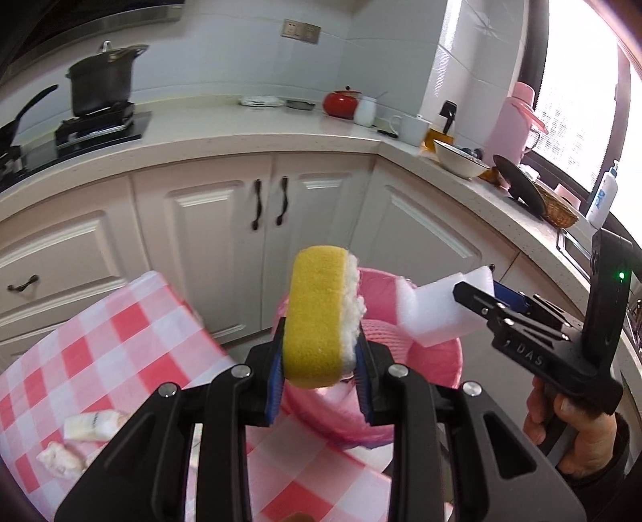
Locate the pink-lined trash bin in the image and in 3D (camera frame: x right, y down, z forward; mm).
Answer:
(432,364), at (169, 150, 320)

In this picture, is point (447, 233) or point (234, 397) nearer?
point (234, 397)

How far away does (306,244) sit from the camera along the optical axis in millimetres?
725

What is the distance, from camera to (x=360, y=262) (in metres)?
0.808

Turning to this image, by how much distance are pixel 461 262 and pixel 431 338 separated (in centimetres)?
37.2

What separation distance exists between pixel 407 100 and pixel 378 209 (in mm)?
443

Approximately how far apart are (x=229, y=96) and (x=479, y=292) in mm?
1016

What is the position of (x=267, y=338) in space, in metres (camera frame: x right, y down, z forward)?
(-0.208, 0.293, 0.932)

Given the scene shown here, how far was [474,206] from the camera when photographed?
417mm

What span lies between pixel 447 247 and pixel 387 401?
54.1cm

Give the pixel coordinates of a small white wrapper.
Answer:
(92, 426)

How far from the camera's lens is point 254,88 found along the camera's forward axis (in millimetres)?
795

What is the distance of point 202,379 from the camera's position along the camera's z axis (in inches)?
10.15

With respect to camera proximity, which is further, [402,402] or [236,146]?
[236,146]

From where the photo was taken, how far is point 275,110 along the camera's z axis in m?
0.733

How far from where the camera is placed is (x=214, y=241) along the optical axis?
1.751 feet

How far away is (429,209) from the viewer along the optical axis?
0.542 meters

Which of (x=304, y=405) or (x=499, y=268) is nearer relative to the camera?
(x=304, y=405)

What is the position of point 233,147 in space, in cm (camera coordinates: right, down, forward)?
(-15.5, -20.9, 39.2)

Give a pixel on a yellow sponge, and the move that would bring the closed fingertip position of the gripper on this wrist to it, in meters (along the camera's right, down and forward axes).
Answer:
(317, 316), offset (-0.001, -0.013, -0.030)

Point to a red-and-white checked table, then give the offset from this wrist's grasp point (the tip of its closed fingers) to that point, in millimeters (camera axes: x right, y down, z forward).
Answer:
(120,353), offset (-275, 88, 111)
